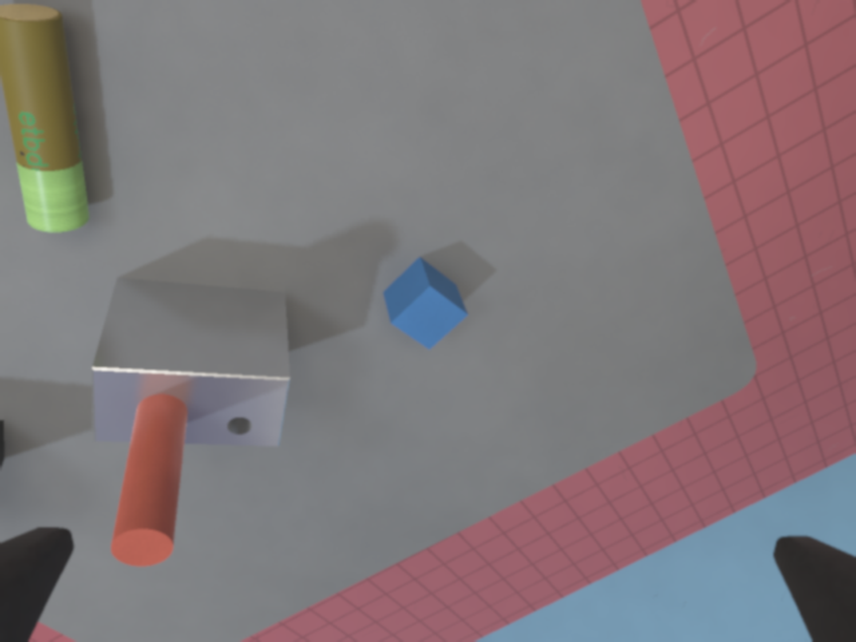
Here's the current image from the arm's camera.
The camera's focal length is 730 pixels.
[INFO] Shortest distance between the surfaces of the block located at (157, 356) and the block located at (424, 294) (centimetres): 3.8
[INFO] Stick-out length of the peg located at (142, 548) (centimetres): 5.4
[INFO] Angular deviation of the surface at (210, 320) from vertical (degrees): 0
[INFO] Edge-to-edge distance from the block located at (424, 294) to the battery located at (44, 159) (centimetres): 10.9
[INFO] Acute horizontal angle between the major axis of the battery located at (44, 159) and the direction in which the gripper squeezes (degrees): 82
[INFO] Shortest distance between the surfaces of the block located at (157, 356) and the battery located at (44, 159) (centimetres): 2.9
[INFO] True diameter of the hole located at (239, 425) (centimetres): 0.8
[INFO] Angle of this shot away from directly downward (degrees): 38
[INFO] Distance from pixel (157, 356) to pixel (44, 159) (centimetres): 6.8
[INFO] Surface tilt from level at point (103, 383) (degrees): 0
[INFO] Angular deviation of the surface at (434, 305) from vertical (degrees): 90
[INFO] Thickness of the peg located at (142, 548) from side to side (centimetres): 1.6
